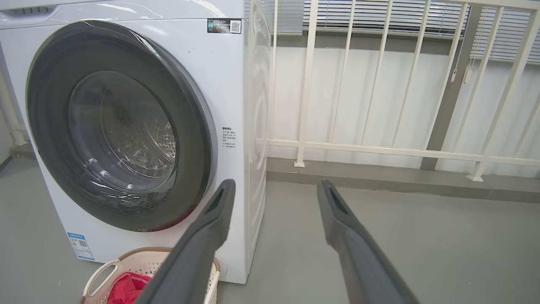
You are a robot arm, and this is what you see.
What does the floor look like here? It is a plain, smooth grey floor.
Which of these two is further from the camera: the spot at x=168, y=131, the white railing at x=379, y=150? The white railing at x=379, y=150 is the farther one.
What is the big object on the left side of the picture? It is a white front-loading washing machine with a dark round door.
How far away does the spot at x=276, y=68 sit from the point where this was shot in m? About 1.35 m from the camera.
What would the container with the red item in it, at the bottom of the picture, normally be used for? Holding or carrying laundry.
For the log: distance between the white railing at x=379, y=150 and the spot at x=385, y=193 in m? Estimated: 0.29 m.
